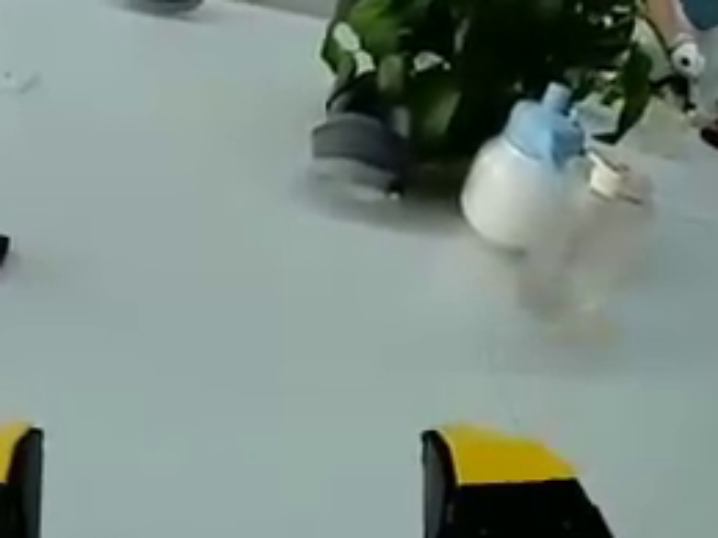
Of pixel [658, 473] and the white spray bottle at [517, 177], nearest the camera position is pixel [658, 473].
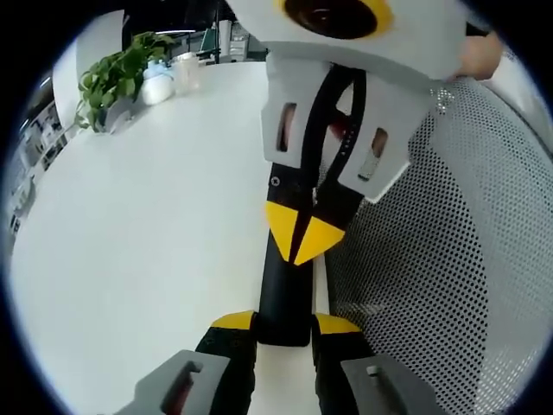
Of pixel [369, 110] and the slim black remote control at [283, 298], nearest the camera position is pixel [369, 110].
